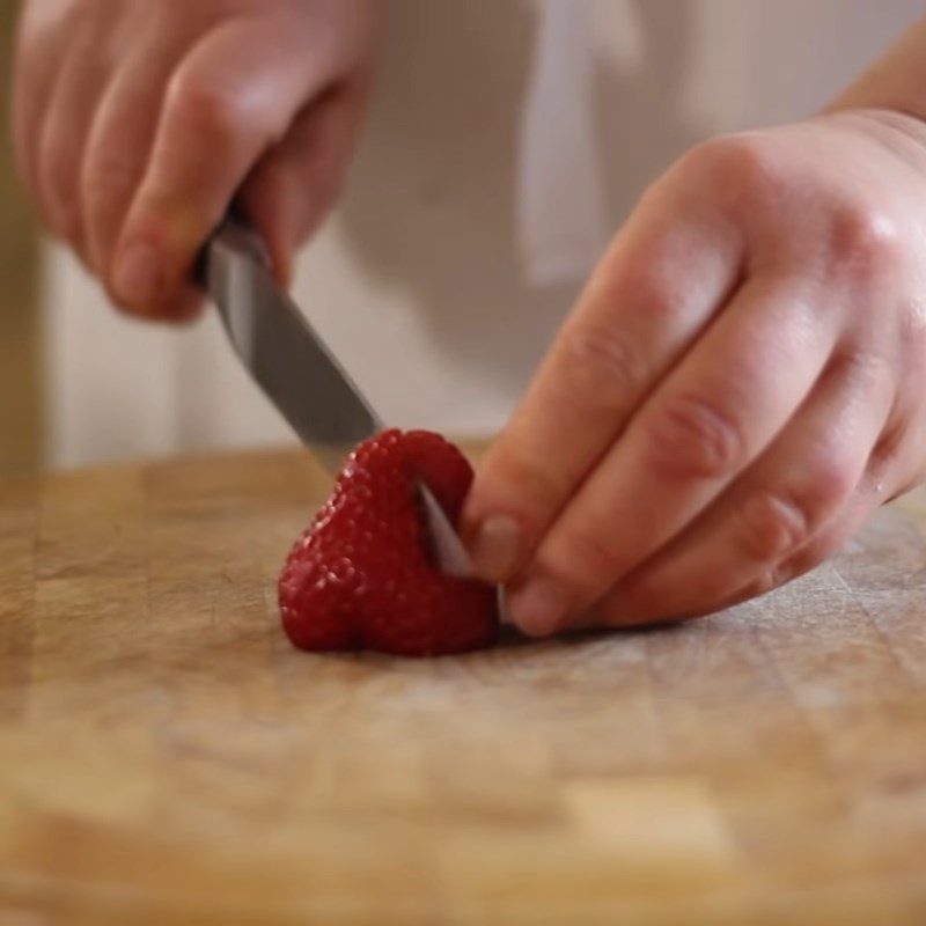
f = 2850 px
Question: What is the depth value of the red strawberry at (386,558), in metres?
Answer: Roughly 0.504 m.

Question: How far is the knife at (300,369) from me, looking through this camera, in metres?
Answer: Depth: 0.573 m.

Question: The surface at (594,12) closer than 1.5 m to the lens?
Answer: yep

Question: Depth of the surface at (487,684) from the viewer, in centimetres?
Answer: Estimated at 48.4 cm.

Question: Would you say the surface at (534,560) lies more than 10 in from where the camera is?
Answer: yep

